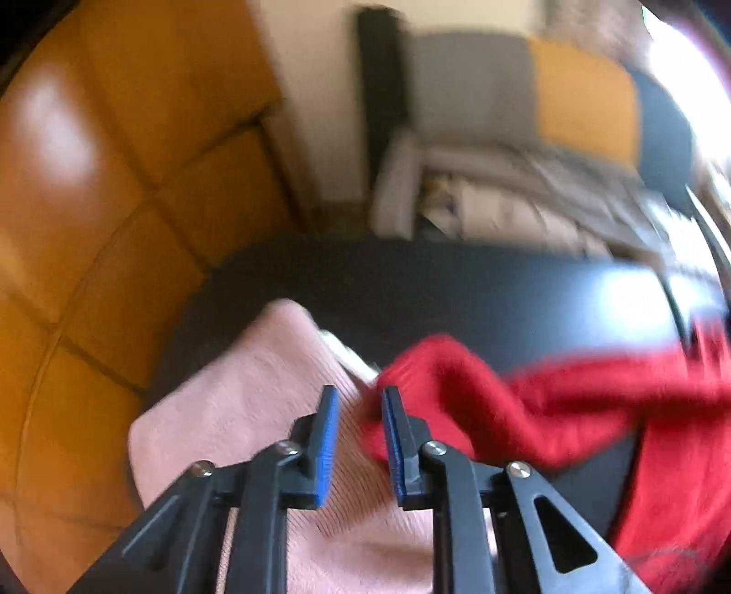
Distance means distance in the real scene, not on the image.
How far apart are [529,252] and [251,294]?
45.1cm

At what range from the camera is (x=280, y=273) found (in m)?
0.454

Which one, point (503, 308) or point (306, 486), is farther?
point (503, 308)

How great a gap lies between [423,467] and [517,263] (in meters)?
0.376

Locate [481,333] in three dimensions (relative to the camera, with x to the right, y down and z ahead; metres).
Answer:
(0.146, 0.020, 0.314)

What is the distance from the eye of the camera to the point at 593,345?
0.863ft

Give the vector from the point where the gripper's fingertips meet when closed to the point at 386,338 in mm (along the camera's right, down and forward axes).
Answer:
(33, -9, 209)

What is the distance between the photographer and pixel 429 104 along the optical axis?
62.9 cm

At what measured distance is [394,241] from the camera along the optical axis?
1.439 feet

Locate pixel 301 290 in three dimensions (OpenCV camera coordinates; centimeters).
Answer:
(-8.8, -4.1, 41.9)

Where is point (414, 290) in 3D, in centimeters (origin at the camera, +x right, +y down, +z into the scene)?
(7.4, -3.6, 37.3)

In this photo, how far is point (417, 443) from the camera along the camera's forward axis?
82 millimetres

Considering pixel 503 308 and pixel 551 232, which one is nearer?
pixel 503 308

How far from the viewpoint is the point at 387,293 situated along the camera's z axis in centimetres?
38.1

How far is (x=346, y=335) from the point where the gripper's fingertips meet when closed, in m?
0.226

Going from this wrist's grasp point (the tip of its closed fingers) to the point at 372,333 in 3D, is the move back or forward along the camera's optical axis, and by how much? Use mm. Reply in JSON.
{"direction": "forward", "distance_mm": 219}

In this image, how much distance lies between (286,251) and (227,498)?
0.469m

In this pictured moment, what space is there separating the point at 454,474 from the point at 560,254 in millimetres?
434

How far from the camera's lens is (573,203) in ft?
1.629

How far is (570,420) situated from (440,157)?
2.234 feet

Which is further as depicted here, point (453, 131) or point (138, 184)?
point (453, 131)

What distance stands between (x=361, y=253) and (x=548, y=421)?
0.353 meters

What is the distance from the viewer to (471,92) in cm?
56.0

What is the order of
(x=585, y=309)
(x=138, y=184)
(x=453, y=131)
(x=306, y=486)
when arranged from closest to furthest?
(x=306, y=486) → (x=585, y=309) → (x=138, y=184) → (x=453, y=131)

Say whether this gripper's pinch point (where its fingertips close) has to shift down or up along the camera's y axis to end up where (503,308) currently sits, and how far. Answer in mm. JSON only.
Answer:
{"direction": "up", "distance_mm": 46}

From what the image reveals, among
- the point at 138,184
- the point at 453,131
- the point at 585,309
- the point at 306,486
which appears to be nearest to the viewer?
the point at 306,486

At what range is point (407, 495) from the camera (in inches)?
2.51
